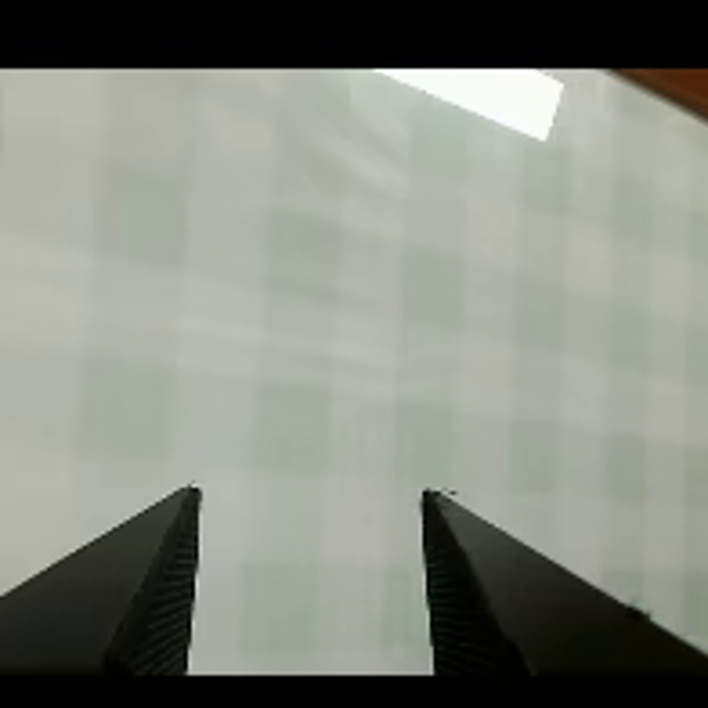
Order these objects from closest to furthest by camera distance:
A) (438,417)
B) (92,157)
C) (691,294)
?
(92,157)
(438,417)
(691,294)

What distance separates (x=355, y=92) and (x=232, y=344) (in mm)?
141

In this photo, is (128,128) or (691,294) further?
(691,294)

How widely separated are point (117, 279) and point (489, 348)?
0.20m

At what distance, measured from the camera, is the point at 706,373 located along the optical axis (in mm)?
561

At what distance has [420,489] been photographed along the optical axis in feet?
1.38

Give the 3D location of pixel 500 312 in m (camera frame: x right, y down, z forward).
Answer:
(0.077, -0.022, 0.462)

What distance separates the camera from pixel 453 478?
43.4 cm

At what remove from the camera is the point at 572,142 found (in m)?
0.51

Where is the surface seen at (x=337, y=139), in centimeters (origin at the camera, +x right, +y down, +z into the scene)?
(-0.8, -10.1, 41.1)

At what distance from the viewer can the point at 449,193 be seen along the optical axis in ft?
1.47

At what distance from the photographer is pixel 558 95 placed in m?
0.50

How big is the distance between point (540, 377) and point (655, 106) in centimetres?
20.3

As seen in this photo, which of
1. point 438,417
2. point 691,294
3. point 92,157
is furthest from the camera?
point 691,294

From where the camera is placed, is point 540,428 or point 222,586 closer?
point 222,586

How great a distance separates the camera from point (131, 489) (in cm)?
33.9

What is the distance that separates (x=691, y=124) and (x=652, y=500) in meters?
0.24

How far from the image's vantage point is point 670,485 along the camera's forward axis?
531 millimetres

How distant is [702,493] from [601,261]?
0.537 feet

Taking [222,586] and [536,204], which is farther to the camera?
[536,204]

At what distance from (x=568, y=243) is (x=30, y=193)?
0.30 m

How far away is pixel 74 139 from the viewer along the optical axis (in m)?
0.34

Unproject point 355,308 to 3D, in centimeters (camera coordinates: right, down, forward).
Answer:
(0.1, -2.1, 40.9)
